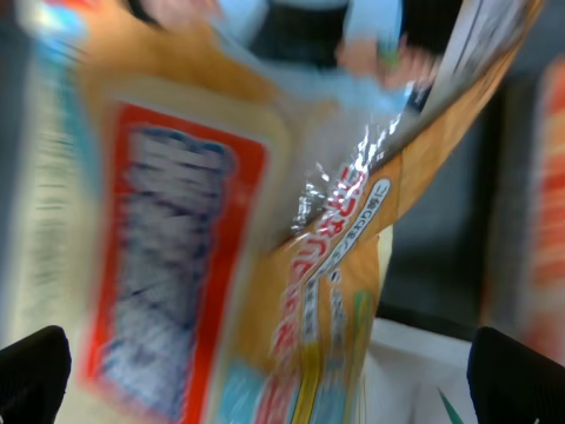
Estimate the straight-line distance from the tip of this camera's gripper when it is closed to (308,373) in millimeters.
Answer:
15

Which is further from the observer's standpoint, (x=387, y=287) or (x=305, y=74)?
(x=387, y=287)

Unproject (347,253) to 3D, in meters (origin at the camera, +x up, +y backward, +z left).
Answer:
(-0.010, -0.093, -0.016)

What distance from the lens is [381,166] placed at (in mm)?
84

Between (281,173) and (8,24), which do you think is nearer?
(281,173)

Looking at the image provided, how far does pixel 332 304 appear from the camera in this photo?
9.7cm

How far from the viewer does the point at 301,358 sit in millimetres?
97

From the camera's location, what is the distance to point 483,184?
0.387 ft

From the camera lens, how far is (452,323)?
0.398 feet

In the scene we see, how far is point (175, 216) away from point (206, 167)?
1.5 centimetres

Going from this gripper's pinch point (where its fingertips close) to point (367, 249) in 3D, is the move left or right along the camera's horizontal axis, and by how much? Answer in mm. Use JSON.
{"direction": "right", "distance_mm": 27}

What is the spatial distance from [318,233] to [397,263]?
0.047 meters

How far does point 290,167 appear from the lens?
0.285ft

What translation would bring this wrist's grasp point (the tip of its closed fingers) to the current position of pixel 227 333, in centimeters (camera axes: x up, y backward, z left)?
(0.3, -0.2, 0.8)

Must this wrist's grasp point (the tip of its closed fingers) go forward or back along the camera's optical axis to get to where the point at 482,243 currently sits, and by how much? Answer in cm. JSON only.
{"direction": "forward", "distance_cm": 2.4}

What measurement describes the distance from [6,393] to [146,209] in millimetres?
48

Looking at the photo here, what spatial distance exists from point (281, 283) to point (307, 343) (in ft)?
0.059

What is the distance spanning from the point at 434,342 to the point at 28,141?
0.144 metres

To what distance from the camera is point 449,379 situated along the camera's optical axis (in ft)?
0.380

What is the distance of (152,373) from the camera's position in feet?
0.342

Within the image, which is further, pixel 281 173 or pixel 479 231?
pixel 479 231

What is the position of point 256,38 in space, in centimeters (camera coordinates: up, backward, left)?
(4.1, -9.1, 0.6)

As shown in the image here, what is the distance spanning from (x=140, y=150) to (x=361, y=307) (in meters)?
0.071

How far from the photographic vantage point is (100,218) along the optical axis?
0.102 metres

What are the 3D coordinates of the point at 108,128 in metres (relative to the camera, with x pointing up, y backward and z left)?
(0.022, -0.098, 0.045)
